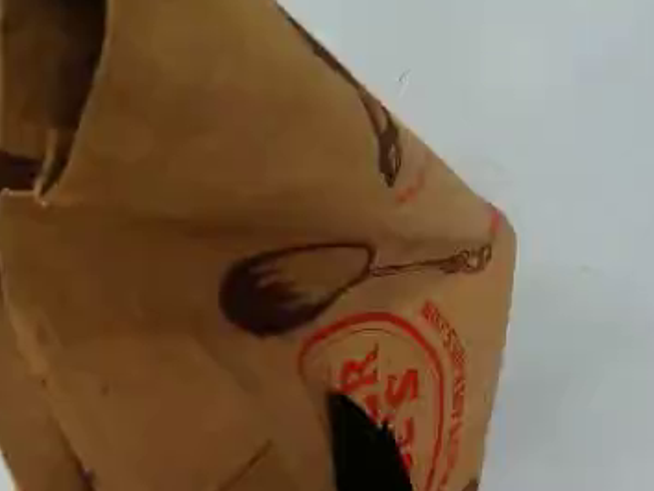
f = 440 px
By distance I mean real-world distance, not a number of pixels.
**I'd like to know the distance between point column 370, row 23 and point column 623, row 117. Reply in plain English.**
A straight line from point column 370, row 23 to point column 623, row 117 would be 0.278 meters long.

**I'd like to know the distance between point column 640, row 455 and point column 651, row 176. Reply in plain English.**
A straight line from point column 640, row 455 to point column 651, row 176 would be 0.296 meters long.

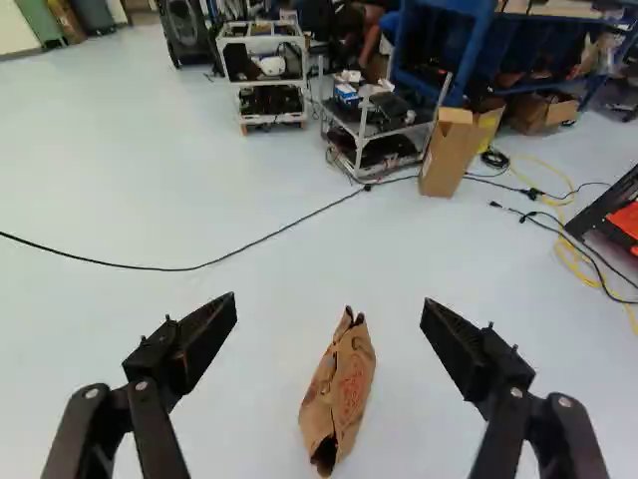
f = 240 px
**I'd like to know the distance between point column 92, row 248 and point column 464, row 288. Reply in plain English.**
A straight line from point column 92, row 248 to point column 464, row 288 would be 1.877 meters long.

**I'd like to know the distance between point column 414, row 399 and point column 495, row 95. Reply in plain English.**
A straight line from point column 414, row 399 to point column 495, row 95 would be 2.098 meters long.

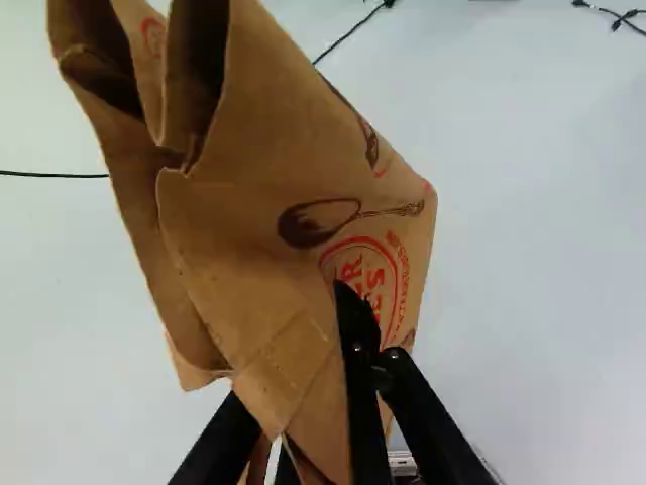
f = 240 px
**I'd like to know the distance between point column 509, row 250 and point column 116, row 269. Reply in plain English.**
A straight line from point column 509, row 250 to point column 116, row 269 would be 1.445 meters long.

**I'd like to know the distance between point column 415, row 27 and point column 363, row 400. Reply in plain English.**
A straight line from point column 415, row 27 to point column 363, row 400 would be 1.399 meters long.

